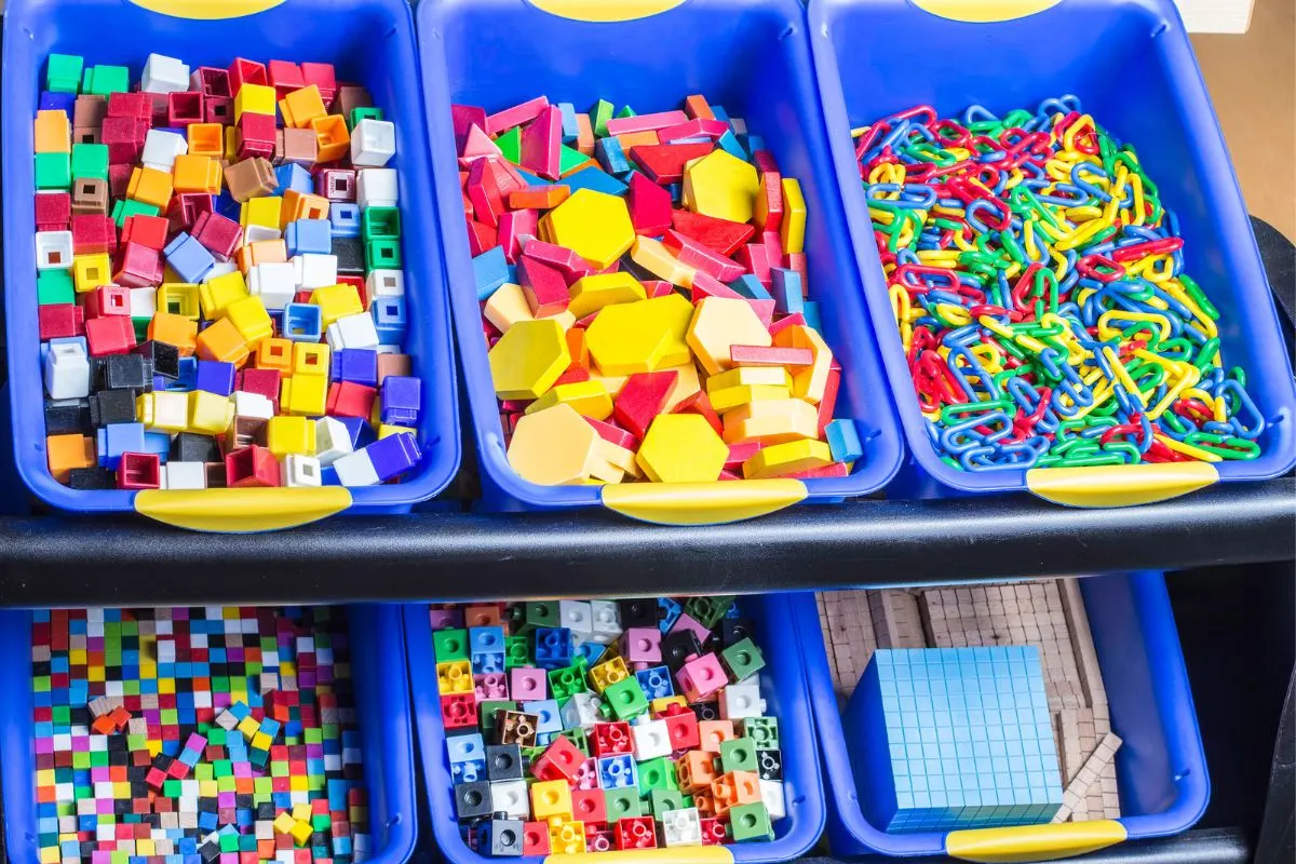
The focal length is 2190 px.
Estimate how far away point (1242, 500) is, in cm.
105.3
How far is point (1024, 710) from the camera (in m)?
1.121
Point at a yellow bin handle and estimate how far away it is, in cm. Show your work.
Position in the image: (244, 507)
Opposite edges: (135, 509), (350, 504)
Size in the image = √((350 - 135)² + (509 - 504)²) = 215 px
Physical size ≈ 9.4 cm
Depth = focal length · physical size / size in the image = 2190 · 9.4 / 215 = 95.7 cm
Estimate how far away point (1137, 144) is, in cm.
123.0
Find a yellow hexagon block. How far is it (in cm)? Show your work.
Position in the image: (640, 336)
Opposite edges: (590, 350), (691, 319)
Size in the image = √((691 - 590)² + (350 - 319)²) = 106 px
Physical size ≈ 5.2 cm
Depth = focal length · physical size / size in the image = 2190 · 5.2 / 106 = 107.4 cm
